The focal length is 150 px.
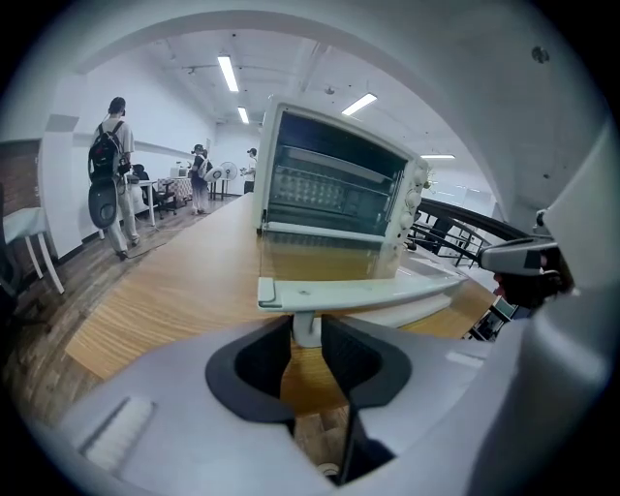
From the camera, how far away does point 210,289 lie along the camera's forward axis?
0.141m

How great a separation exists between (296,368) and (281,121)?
0.338 metres

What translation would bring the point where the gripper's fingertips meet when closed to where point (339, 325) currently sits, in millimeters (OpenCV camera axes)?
(12, -4, -27)

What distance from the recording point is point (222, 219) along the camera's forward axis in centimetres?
36.5

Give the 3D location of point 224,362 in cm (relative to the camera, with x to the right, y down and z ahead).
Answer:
(-3.3, 4.7, 4.5)

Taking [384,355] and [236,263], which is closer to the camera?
[384,355]

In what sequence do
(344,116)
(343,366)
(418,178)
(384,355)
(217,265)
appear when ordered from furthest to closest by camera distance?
1. (418,178)
2. (344,116)
3. (217,265)
4. (343,366)
5. (384,355)

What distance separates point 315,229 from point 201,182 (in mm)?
3458

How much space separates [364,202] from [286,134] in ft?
0.803

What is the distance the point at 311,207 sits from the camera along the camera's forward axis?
1.075 ft

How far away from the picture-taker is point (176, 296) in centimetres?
11.6

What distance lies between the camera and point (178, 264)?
16.0 centimetres

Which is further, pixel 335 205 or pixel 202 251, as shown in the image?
pixel 335 205

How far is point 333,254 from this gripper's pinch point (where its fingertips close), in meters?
0.154

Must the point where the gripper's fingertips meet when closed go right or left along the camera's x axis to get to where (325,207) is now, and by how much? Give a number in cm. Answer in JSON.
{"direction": "right", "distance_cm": 3.4}

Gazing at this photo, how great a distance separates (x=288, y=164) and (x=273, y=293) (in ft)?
0.881

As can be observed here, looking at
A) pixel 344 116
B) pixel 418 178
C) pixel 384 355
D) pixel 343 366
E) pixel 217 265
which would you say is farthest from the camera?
pixel 418 178

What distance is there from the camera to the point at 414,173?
301 millimetres

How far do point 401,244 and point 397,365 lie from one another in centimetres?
43.3

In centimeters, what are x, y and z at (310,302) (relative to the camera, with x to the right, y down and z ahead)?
(0.2, 3.9, 9.6)

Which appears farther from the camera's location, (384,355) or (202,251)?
(202,251)

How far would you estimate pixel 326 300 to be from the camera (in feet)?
0.327

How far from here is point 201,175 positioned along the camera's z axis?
2.398m

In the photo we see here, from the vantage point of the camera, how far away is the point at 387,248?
1.209 ft

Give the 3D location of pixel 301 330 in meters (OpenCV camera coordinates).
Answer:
(-0.004, 0.065, 0.103)

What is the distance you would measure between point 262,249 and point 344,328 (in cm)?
20.4

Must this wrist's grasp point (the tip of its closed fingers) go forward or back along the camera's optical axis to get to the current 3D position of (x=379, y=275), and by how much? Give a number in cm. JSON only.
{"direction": "forward", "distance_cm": 10.6}
